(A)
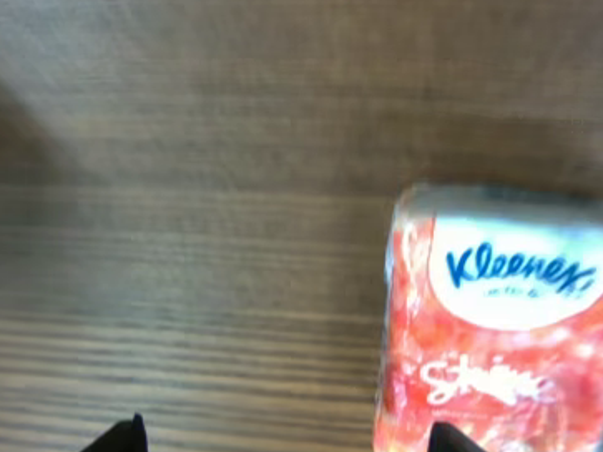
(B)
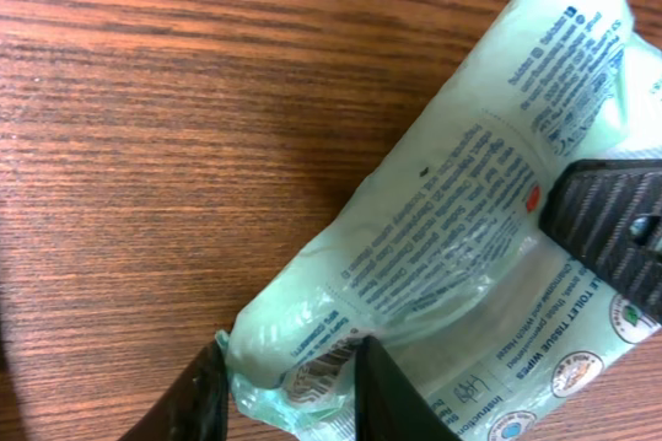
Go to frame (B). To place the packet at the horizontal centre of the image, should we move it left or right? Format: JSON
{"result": "left"}
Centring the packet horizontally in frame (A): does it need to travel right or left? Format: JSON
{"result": "left"}
